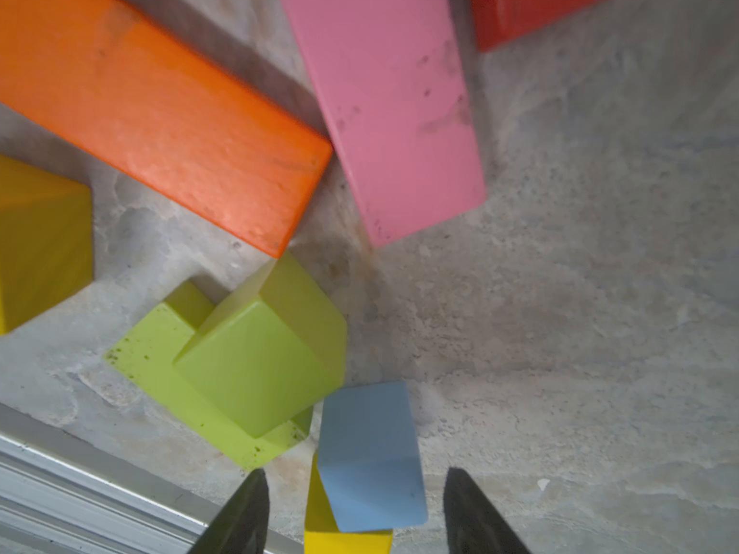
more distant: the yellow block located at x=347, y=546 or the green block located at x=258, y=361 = The yellow block.
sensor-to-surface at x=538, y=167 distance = 91 mm.
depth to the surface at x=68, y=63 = 66 mm.
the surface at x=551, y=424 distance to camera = 126 mm.
